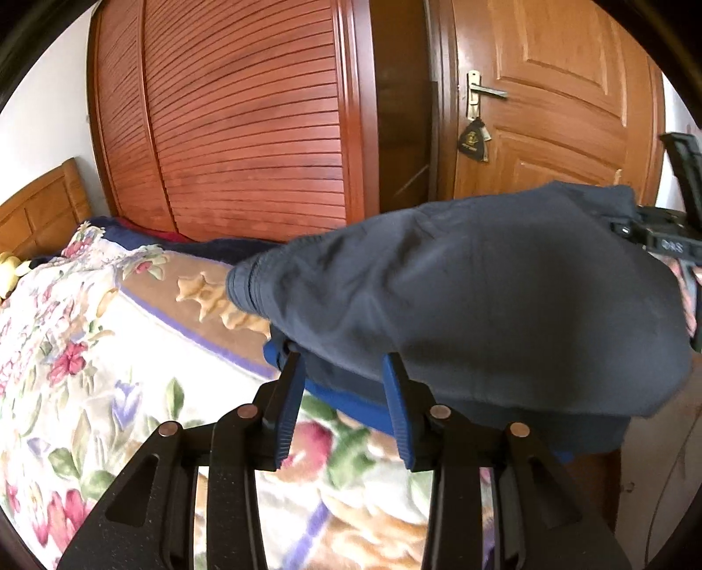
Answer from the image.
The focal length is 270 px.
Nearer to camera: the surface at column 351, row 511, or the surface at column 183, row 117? the surface at column 351, row 511
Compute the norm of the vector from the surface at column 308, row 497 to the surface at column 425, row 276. 0.223 meters
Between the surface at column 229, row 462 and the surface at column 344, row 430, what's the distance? 0.210 meters
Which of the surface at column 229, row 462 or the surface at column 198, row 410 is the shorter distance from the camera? the surface at column 229, row 462
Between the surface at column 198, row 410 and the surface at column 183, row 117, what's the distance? 0.656 meters
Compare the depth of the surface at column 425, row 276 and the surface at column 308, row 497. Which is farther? the surface at column 308, row 497
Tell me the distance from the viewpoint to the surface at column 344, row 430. 0.241 meters
